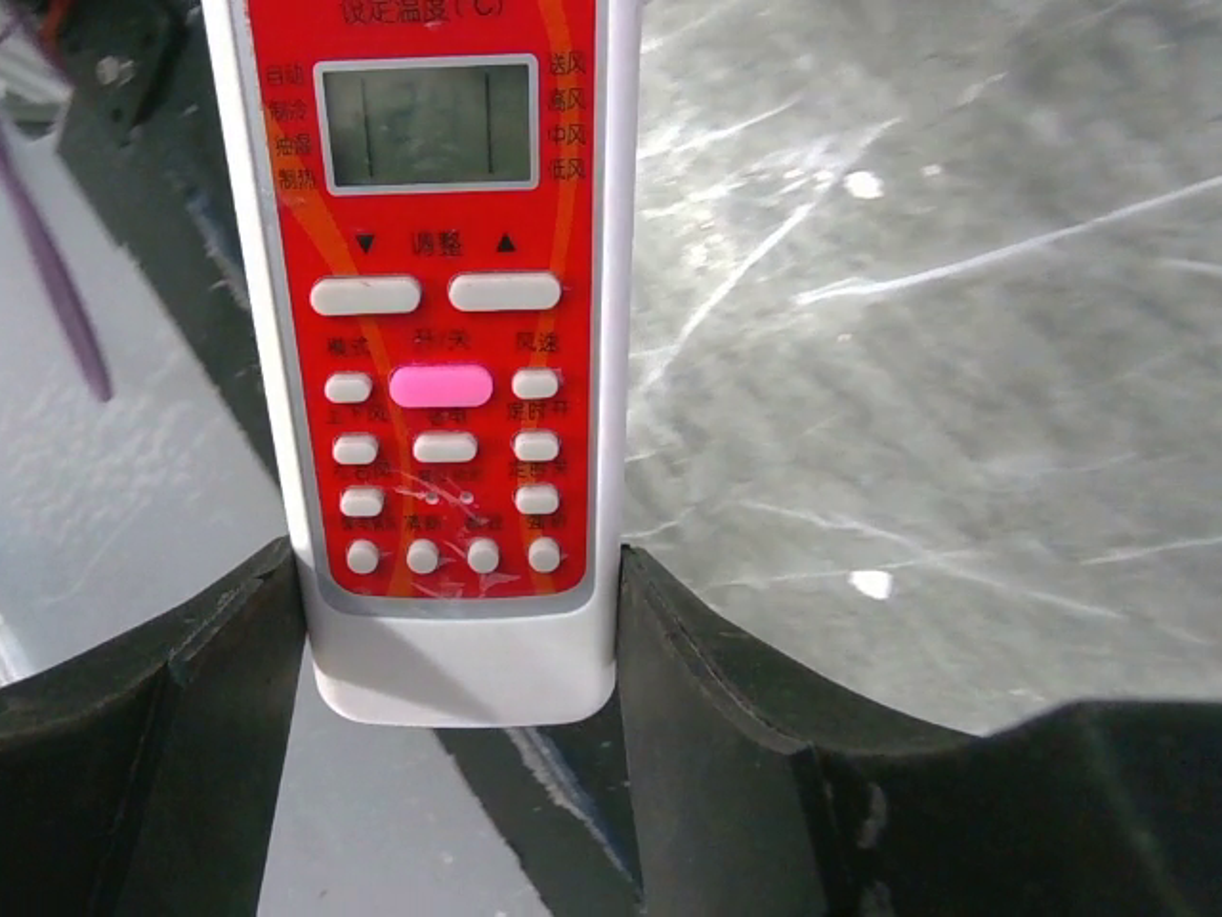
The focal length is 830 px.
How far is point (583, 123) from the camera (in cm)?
10.3
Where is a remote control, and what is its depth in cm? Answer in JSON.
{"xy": [430, 115], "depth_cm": 10.3}
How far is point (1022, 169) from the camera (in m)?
0.18
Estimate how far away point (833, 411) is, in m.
0.22
